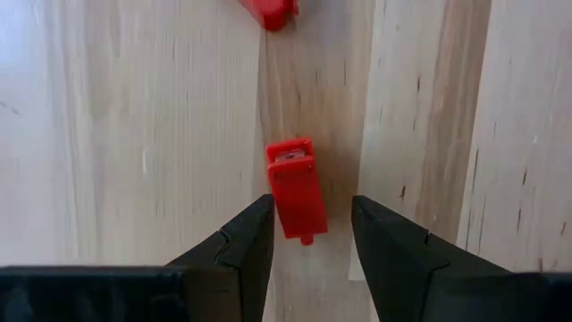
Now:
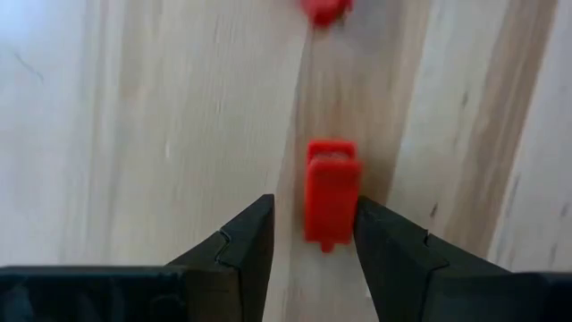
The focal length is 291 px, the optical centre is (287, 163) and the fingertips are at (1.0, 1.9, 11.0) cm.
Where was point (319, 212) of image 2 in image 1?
[291, 208]
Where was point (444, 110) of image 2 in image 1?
[401, 96]
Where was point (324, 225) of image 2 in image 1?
[299, 219]
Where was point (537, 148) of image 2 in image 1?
[492, 121]
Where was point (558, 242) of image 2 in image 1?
[522, 207]
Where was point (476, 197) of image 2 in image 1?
[441, 175]
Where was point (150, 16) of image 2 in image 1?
[110, 40]
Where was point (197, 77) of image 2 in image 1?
[163, 93]
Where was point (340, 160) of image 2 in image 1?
[300, 157]
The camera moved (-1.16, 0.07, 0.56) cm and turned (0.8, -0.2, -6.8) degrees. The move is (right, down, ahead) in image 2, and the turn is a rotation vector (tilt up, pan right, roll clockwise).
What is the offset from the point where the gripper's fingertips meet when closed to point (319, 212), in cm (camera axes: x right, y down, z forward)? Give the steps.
Same point in image 1: (291, 208)
Lens distortion: small
With the camera's turn undone = (291, 208) rotated by (-0.8, 0.2, 6.8) degrees = (286, 212)
Shift in x = 286 − 319 = -33 px
Pixels from centre = 286 − 287 = -1 px
Depth = (focal length × move right − pixels from centre × move ahead) / shift = (291 × (-1.16) − (-1) × 0.56) / (-33) = (-337.56 − (-0.56)) / (-33) = -337 / (-33) = 10.2 cm
Right of the camera = (x − centre x) × depth / focal length = (319 − 287) × 10.2 / 291 = 1.1 cm
Down from the camera = (y − centre y) × depth / focal length = (212 − 163) × 10.2 / 291 = 1.7 cm
Offset = (right, down, depth) − fingertips = (1.1, 1.7, 10.2) − (1.0, 1.9, 11.0) = (0.1, -0.2, -0.8) cm
If I closed now, would that point be between the fingertips? yes
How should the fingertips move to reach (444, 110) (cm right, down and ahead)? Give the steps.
Same point in image 1: (401, 96)
Lens distortion: small
With the camera's turn undone = (401, 96) rotated by (-0.8, 0.2, 6.8) degrees = (409, 114)
Shift in x = 409 − 444 = -35 px
Pixels from centre = 409 − 287 = 122 px
Depth = (focal length × move right − pixels from centre × move ahead) / shift = (291 × (-1.16) − 122 × 0.56) / (-35) = (-337.56 − 68.32) / (-35) = -405.88 / (-35) = 11.6 cm
Right of the camera = (x − centre x) × depth / focal length = (444 − 287) × 11.6 / 291 = 6.3 cm
Down from the camera = (y − centre y) × depth / focal length = (110 − 163) × 11.6 / 291 = -2.1 cm
Offset = (right, down, depth) − fingertips = (6.3, -2.1, 11.6) − (1.0, 1.9, 11.0) = (5.3, -4.0, 0.6) cm
If I closed now, would that point be between the fingertips? no
